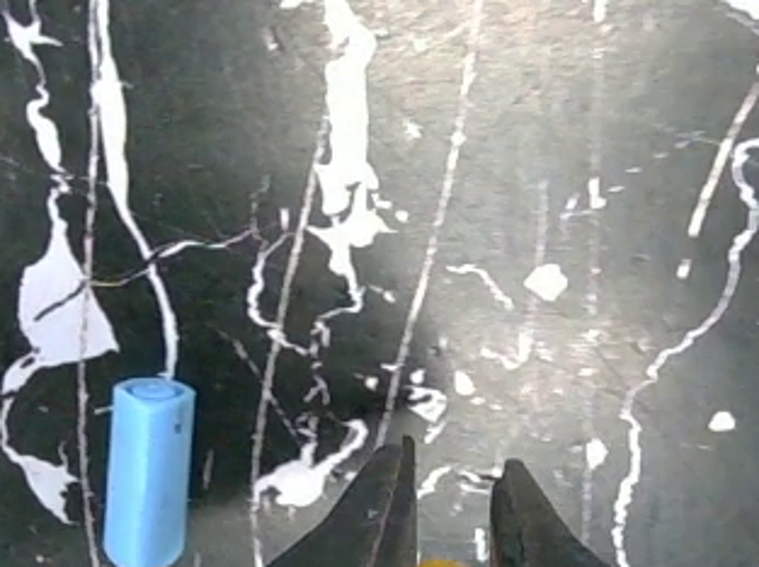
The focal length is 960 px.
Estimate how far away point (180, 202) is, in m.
0.147
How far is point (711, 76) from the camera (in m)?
0.163
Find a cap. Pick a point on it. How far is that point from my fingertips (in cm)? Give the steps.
Where the fingertips would meet: at (456, 474), depth ≈ 14.9 cm
Cap: at (149, 444), depth ≈ 15.0 cm
Ahead = object depth - fingertip depth = 15.0 - 14.9 = 0.1 cm
Right of the fingertips ≈ -4.9 cm
Down from the fingertips ≈ -0.4 cm
Straight-line distance = sqrt(ahead^2 + right^2 + down^2) = sqrt(0.1^2 + (-4.9)^2 + (-0.4)^2) = 4.9 cm
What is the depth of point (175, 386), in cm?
15.4
